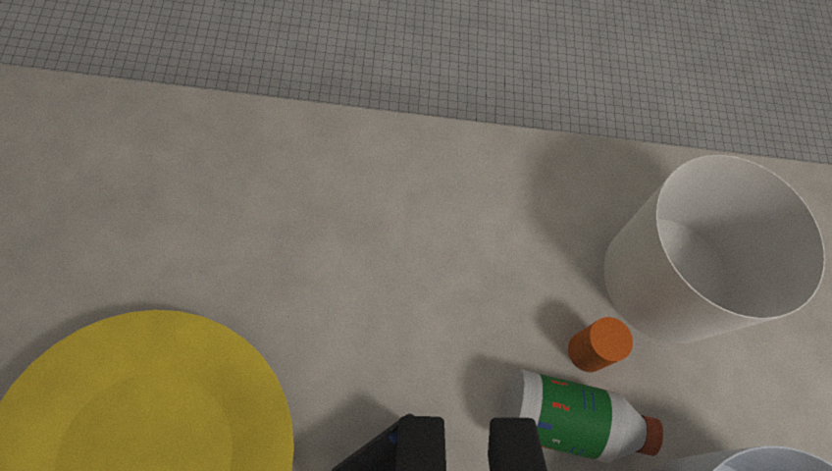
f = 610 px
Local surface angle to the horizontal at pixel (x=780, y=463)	89°
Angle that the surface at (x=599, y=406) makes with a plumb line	73°
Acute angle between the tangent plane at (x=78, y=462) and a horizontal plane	0°
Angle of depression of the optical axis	66°
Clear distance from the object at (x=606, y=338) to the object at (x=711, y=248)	2.9 cm
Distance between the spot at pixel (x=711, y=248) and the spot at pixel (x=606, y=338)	18.2 cm
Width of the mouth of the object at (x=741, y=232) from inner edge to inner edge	13.8 cm
